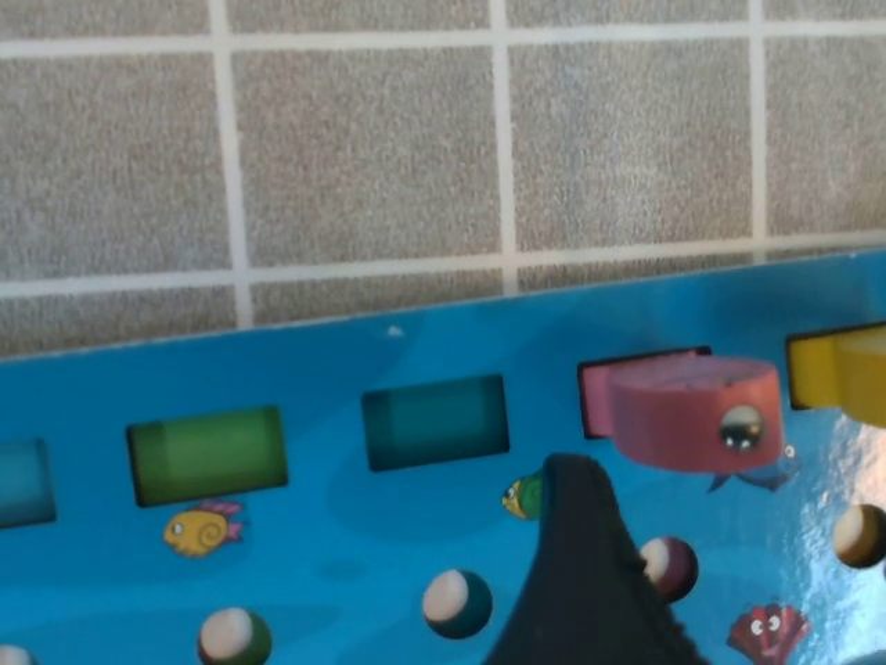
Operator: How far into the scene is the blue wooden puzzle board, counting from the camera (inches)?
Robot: approx. 5.9 inches
